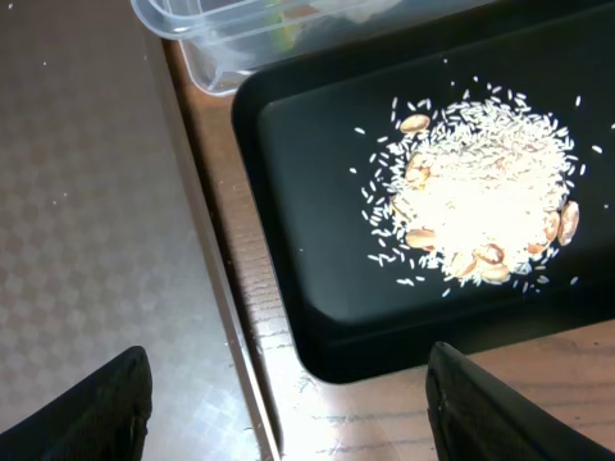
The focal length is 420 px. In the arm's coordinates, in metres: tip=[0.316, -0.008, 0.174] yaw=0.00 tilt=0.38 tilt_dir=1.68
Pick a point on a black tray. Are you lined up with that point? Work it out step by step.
Black tray: at (564, 50)
Where the gripper would land: (293, 266)
Error right in the picture: about 0.169 m
Error up in the picture: about 0.138 m
Picture right, in the arm's axes = (cos(yaw), sin(yaw)) = (cos(0.00), sin(0.00)) = (1.000, 0.000)
Picture up, in the arm's axes = (-sin(yaw), cos(yaw)) = (0.000, 1.000)
Move = error right * picture right + error up * picture up = 0.169 * (1.000, 0.000) + 0.138 * (0.000, 1.000) = (0.169, 0.138) m
Goal = tip + move = (0.316, -0.008) + (0.169, 0.138) = (0.485, 0.130) m
Distance to move = sqrt(0.169^2 + 0.138^2) = 0.218 m
Lined up (within 0.02 m)? 0.218 >= 0.02, so no
